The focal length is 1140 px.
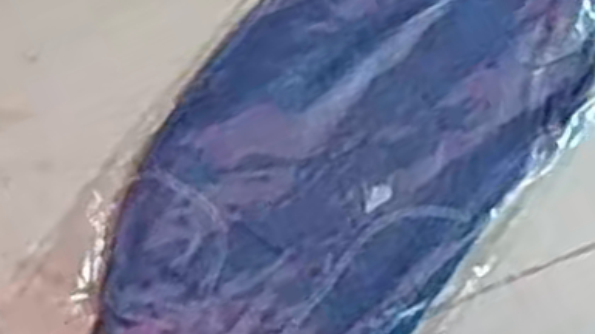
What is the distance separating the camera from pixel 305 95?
0.585 meters

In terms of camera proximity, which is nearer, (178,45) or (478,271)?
(478,271)

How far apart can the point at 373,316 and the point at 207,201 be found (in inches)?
3.90

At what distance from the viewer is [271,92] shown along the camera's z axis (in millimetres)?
587

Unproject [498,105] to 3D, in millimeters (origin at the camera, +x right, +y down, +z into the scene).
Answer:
(101, -31, 571)

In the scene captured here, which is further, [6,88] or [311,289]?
[6,88]

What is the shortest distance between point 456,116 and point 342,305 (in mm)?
110

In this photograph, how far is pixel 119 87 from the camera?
0.611m

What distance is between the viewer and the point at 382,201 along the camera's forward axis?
0.568m

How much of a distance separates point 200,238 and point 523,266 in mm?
159

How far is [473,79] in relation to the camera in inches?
22.66

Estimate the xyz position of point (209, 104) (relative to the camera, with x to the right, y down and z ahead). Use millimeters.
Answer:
(-44, -32, 591)

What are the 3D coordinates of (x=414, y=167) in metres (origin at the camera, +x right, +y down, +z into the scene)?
(0.059, 0.000, 0.570)

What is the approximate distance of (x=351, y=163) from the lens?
57.4cm

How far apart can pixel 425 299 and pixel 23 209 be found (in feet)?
0.682

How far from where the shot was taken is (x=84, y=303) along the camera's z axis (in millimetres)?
576

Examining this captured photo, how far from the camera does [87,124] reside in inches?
23.97

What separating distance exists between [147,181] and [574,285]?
21.9cm

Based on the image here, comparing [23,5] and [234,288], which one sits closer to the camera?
[234,288]

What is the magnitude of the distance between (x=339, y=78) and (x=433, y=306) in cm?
12.6

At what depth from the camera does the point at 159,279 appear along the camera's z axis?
0.563m
